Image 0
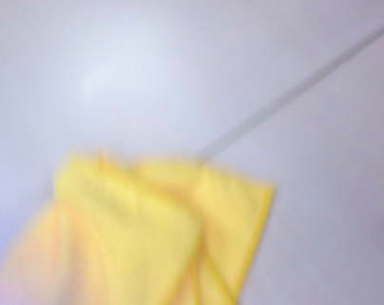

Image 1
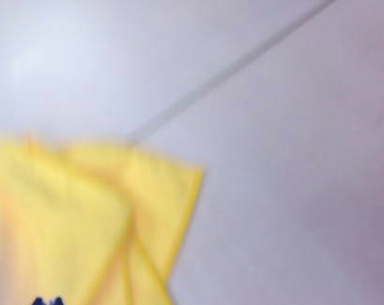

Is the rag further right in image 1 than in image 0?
No
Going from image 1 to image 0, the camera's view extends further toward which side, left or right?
Left
